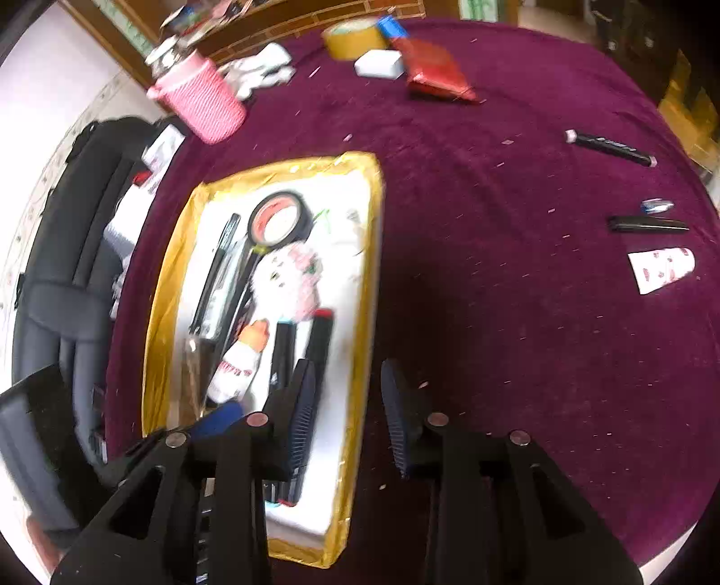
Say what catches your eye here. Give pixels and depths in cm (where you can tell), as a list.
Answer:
- black marker [609,147]
- purple bench [518,292]: 17.0 cm
- white card [661,269]
- black pen [648,224]
- tray [371,252]: 16.8 cm
- red packet [436,70]: 22.5 cm

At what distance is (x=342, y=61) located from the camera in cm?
32.6

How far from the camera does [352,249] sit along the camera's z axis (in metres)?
0.189

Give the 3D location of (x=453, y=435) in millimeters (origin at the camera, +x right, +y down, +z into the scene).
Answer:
(32, 42, 70)

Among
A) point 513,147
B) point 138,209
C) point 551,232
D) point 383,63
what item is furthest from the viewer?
point 138,209

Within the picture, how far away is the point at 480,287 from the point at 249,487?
182mm

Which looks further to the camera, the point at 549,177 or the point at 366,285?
the point at 549,177

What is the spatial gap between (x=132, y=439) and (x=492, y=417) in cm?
37.7

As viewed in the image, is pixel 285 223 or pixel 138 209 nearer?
pixel 285 223

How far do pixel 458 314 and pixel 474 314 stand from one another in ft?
0.036

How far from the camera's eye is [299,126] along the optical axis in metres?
0.289

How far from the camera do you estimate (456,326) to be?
0.177 metres

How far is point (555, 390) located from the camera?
0.142 metres

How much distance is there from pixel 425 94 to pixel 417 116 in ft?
0.160

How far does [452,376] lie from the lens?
16.8 cm

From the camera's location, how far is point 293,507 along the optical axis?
0.527ft

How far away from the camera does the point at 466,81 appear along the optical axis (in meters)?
0.247

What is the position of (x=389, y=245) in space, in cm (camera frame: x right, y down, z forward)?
(3.3, -3.8, 20.9)
